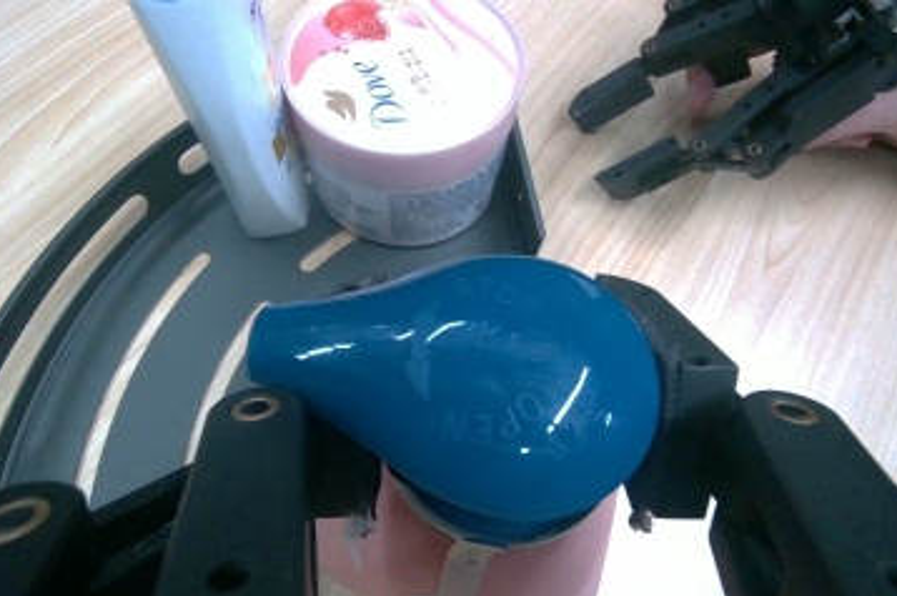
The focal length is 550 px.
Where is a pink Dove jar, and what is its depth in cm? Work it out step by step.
Location: (404, 113)
Opposite edges: (294, 123), (512, 123)
Size in pixels = 512 - 294 = 218 px
True size ≈ 8.2 cm
Depth = focal length * true size / size in pixels = 550 * 8.2 / 218 = 20.7 cm
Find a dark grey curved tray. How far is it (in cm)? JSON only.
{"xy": [98, 376], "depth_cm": 22.7}
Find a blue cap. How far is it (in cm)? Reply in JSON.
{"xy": [482, 386], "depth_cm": 7.3}
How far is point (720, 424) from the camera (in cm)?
7.8
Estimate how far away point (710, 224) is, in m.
0.275
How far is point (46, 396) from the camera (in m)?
0.221
